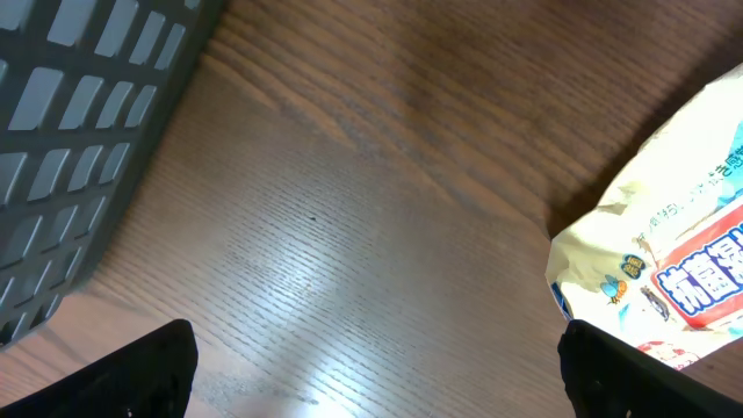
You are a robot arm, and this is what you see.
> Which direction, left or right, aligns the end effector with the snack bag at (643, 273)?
The answer is right.
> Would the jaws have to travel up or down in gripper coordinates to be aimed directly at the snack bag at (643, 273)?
The gripper should go down.
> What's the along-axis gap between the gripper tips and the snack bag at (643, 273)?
Roughly 4.5 in ahead of the tips.
